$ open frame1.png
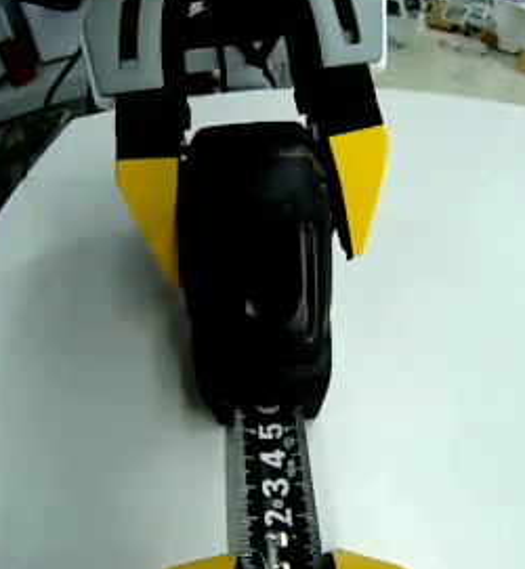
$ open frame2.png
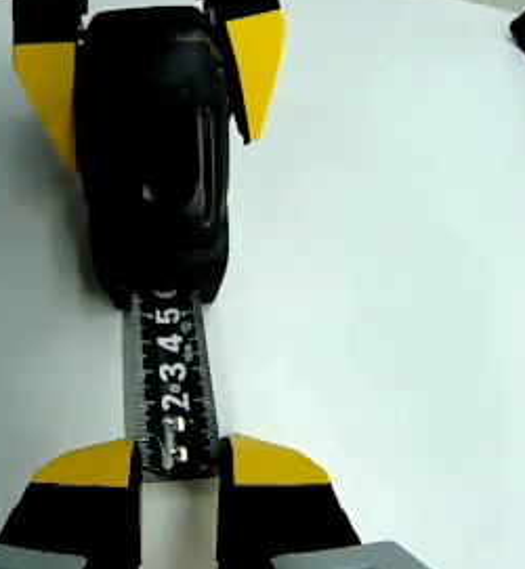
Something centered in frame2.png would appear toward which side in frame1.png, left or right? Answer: right
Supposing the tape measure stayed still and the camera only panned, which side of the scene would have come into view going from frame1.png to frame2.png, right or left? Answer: right
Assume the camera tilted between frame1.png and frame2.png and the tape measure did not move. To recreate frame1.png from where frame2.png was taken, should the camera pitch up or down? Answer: up
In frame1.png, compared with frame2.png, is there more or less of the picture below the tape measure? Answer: less
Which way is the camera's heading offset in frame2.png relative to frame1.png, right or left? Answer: right
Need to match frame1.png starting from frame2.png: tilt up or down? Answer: up
